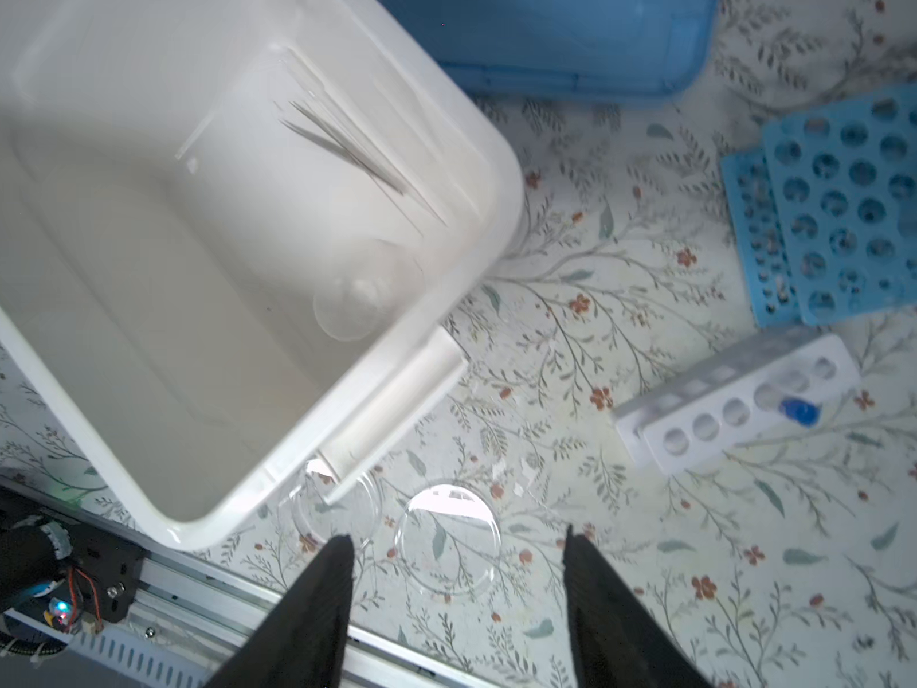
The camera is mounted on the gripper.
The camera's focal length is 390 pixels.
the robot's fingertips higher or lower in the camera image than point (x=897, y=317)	lower
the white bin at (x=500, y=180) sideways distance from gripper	right 1.9 centimeters
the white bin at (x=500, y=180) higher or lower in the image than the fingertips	higher
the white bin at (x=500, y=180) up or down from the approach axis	up
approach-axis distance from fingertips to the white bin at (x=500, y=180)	10.7 centimeters
